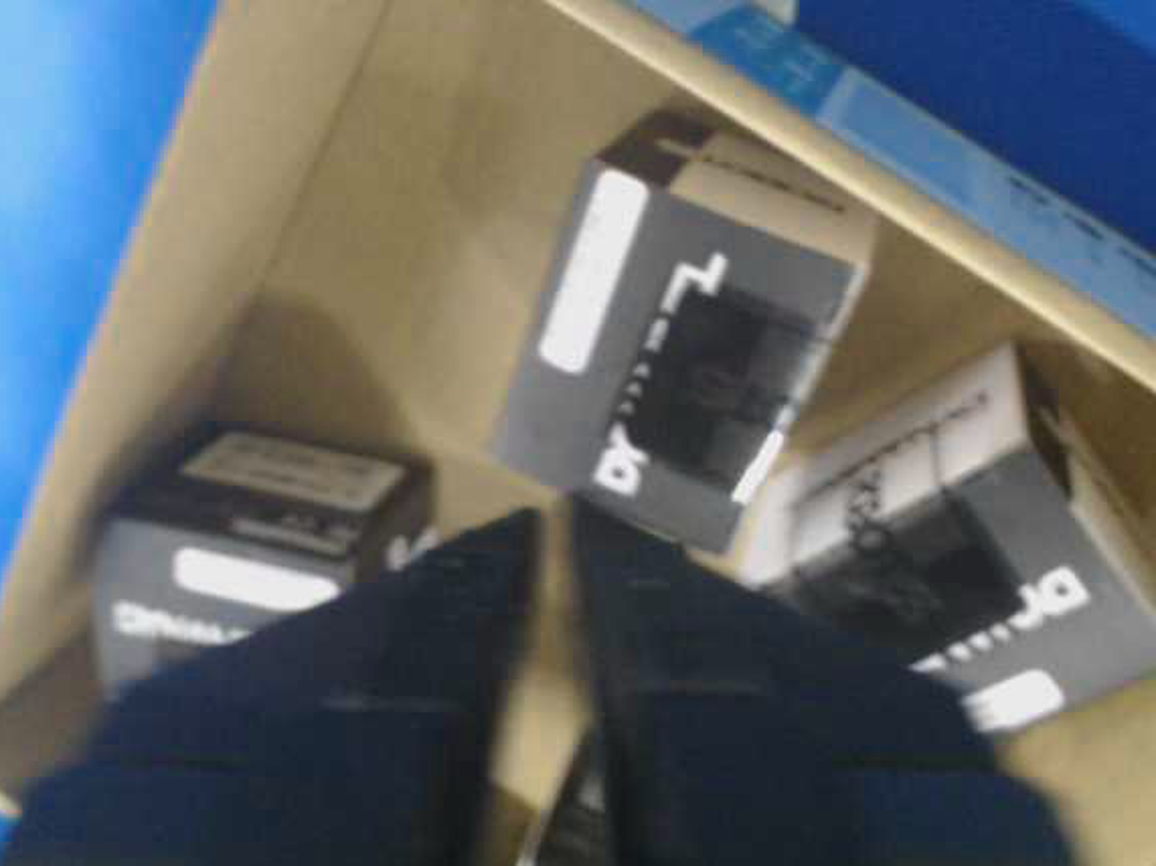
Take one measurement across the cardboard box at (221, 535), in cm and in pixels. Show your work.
Actual span ≈ 7.1 cm
Edges: (96, 590), (394, 461)
Apparent span = √((394 − 96)² + (590 − 461)²) = 325 px
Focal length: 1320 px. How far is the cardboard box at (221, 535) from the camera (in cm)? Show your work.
Depth = focal length × actual span / apparent span = 1320 × 7.1 / 325 = 28.8 cm
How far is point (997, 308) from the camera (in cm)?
25.1
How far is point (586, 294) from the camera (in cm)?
22.0
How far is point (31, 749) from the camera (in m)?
0.30
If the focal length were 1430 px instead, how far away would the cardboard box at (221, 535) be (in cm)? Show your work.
Depth = focal length × actual span / apparent span = 1430 × 7.1 / 325 = 31.2 cm
